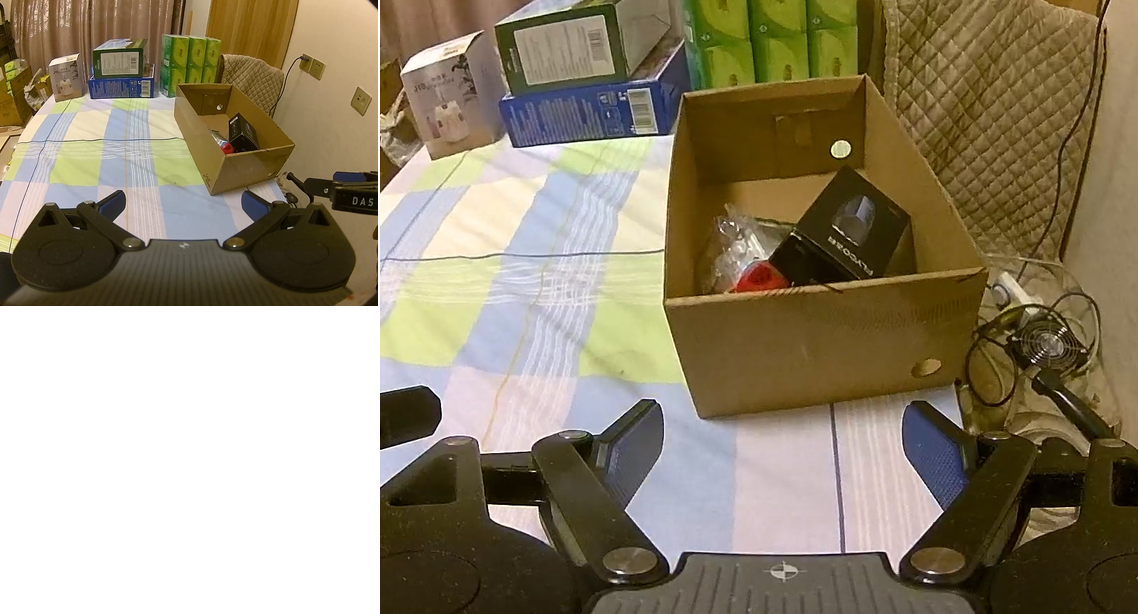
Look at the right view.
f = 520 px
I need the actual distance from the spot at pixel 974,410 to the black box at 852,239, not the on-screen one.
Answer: about 442 mm
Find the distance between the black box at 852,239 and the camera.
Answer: about 409 mm
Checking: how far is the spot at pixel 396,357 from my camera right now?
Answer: about 478 mm
